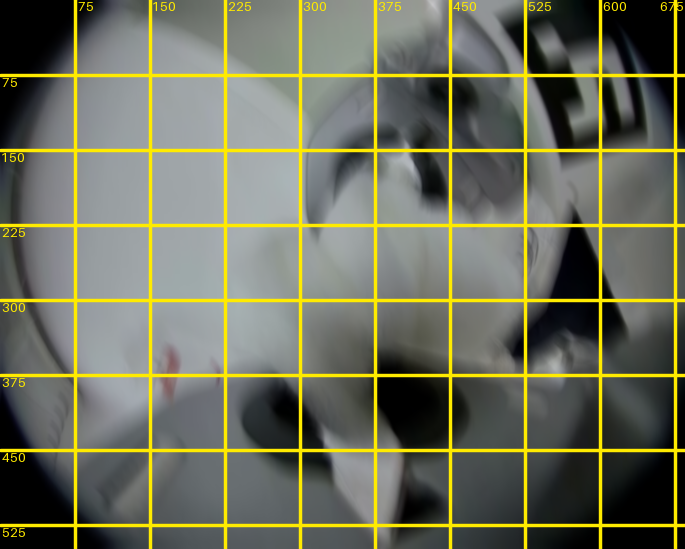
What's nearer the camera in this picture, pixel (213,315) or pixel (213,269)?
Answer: pixel (213,269)
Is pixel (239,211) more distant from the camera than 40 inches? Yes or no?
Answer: No
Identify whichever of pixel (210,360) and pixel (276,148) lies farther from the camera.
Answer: pixel (210,360)
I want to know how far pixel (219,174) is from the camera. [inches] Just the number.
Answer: 14.6
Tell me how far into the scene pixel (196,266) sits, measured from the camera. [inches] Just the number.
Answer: 18.3
